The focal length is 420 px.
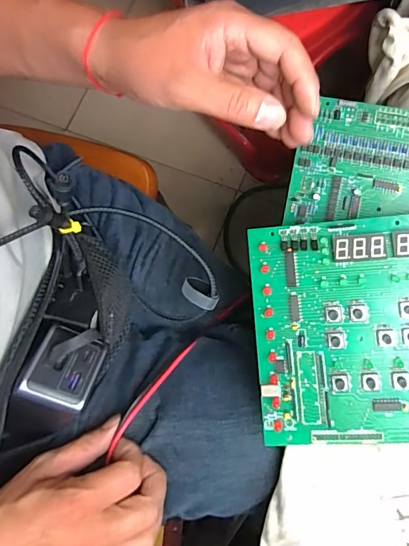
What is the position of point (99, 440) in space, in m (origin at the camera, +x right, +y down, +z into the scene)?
(-0.080, 0.130, 0.401)

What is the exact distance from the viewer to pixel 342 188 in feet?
1.10

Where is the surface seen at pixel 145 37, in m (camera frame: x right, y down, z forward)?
(-0.033, -0.142, 0.234)

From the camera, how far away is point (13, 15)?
0.28 meters

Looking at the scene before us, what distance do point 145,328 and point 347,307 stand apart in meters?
0.25

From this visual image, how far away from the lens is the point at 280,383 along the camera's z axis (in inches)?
12.97

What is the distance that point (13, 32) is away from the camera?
284 mm

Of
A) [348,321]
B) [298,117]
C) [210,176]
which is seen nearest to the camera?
[298,117]

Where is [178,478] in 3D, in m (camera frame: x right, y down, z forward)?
(-0.014, 0.162, 0.398)

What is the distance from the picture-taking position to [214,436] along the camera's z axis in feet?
1.27

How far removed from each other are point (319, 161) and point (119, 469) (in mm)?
289

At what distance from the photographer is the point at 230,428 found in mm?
385

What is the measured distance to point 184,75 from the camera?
22.7 cm

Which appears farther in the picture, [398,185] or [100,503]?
[100,503]

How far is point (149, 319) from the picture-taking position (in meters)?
0.49

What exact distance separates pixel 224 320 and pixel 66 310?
168mm

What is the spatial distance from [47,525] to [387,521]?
23.8 cm

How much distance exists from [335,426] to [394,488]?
6.5cm

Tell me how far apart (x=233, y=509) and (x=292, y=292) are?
0.650ft

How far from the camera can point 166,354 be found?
0.45 metres

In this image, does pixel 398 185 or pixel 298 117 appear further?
pixel 398 185

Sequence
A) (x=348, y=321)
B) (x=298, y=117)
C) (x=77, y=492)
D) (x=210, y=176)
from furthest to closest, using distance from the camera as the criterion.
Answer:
(x=210, y=176) > (x=77, y=492) > (x=348, y=321) > (x=298, y=117)

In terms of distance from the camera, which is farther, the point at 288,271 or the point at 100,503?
the point at 100,503
